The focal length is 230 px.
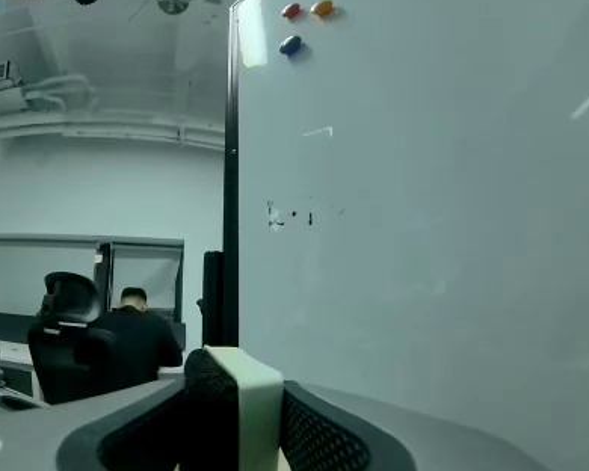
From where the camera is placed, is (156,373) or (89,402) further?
(156,373)

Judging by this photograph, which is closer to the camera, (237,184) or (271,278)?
(271,278)

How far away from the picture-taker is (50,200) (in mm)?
1468

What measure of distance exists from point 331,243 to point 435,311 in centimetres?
8.0

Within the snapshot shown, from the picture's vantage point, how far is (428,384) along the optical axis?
0.367ft

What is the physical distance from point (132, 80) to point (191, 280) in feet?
7.100

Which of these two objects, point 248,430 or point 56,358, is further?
point 56,358

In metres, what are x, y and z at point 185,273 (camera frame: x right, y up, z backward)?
(-1.037, -0.353, -1.984)

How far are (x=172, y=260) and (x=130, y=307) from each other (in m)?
0.997

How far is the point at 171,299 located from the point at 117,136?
5.778 feet

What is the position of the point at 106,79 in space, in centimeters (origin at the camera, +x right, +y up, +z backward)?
(-171.3, 166.2, -159.8)

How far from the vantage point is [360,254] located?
0.511ft

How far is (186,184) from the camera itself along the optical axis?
219.4cm

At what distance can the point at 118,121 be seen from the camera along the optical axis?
1719 mm

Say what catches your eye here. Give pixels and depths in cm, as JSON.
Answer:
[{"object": "eraser", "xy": [234, 453], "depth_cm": 6.7}, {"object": "person", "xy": [132, 332], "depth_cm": 90.5}]

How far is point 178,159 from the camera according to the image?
7.262 ft

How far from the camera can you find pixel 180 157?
222.6 centimetres

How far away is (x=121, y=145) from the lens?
1938mm
